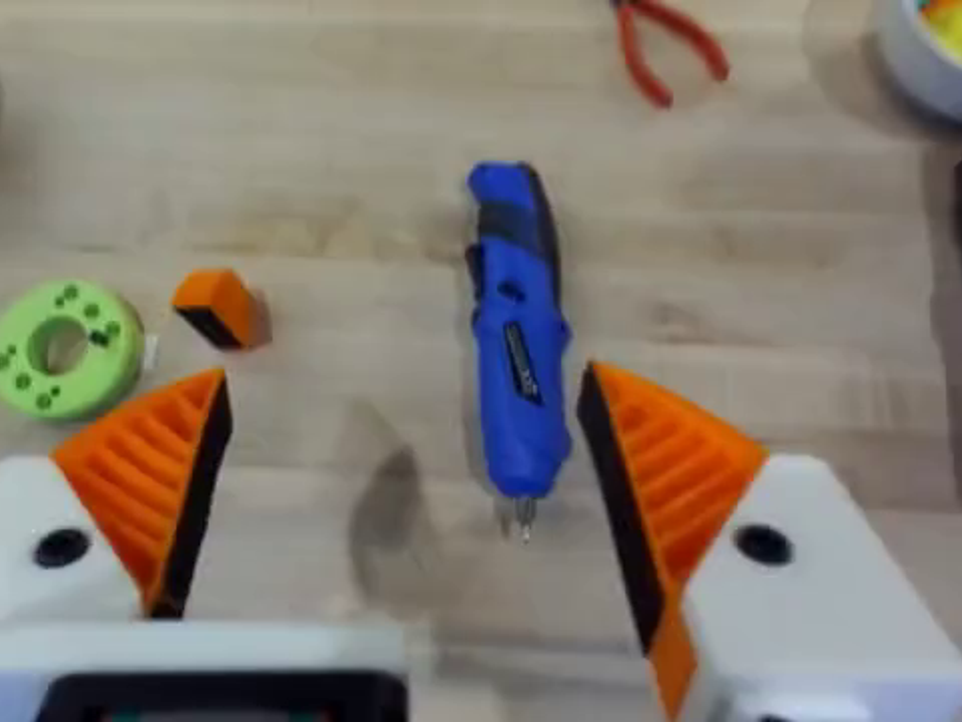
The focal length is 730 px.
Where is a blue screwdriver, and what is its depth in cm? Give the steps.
Pixel: (512, 257)
Endpoints: (505, 163), (536, 504)
Size in pixels = √((536 - 505)² + (504 - 163)²) = 342 px
True size ≈ 20.2 cm
Distance = focal length · true size / size in pixels = 730 · 20.2 / 342 = 43.1 cm
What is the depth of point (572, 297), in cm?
45.4
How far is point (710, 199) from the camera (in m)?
0.469
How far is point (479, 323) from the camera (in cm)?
41.7
